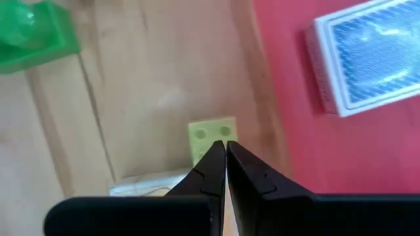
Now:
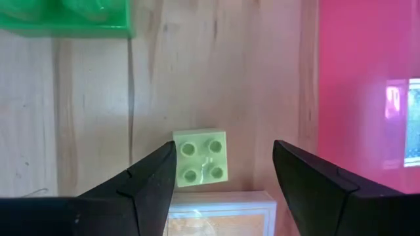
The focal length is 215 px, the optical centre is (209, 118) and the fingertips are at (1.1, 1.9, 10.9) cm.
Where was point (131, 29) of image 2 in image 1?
[72, 44]
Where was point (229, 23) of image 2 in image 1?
[155, 12]
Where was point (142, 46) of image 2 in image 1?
[89, 57]
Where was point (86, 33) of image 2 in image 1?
[41, 59]
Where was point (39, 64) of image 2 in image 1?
[21, 93]
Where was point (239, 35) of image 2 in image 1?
[168, 20]
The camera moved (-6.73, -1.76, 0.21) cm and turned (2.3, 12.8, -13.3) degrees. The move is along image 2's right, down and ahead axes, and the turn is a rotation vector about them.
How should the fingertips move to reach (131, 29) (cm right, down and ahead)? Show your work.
In image 1: (72, 44)
Lens distortion: small
Corrected for the turn = (72, 44) rotated by (-2.3, -12.8, 13.3) degrees = (21, 1)
Shift in x = 21 - 131 = -110 px
Pixels from centre = 21 - 209 = -188 px
Depth = (focal length * move right - pixels from centre * move ahead) / shift = (215 * (-6.73) - (-188) * 0.21) / (-110) = (-1446.95 - (-39.48)) / (-110) = -1407.47 / (-110) = 12.8 cm
Right of the camera = (x - centre x) * depth / focal length = (131 - 209) * 12.8 / 215 = -4.6 cm
Down from the camera = (y - centre y) * depth / focal length = (29 - 118) * 12.8 / 215 = -5.3 cm
From the fingertips = (right, down, depth) - fingertips = (-4.6, -5.3, 12.8) - (1.1, 1.9, 10.9) = (-5.7, -7.2, 1.9) cm
Between the fingers? no
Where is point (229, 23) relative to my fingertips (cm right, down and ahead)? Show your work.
In image 1: (155, 12)
Lens distortion: small
Corrected for the turn = (155, 12) rotated by (-2.3, -12.8, 13.3) degrees = (130, 0)
Shift in x = 130 - 229 = -99 px
Pixels from centre = 130 - 209 = -79 px
Depth = (focal length * move right - pixels from centre * move ahead) / shift = (215 * (-6.73) - (-79) * 0.21) / (-99) = (-1446.95 - (-16.59)) / (-99) = -1430.36 / (-99) = 14.4 cm
Right of the camera = (x - centre x) * depth / focal length = (229 - 209) * 14.4 / 215 = 1.3 cm
Down from the camera = (y - centre y) * depth / focal length = (23 - 118) * 14.4 / 215 = -6.4 cm
From the fingertips = (right, down, depth) - fingertips = (1.3, -6.4, 14.4) - (1.1, 1.9, 10.9) = (0.2, -8.3, 3.5) cm
Between the fingers? no
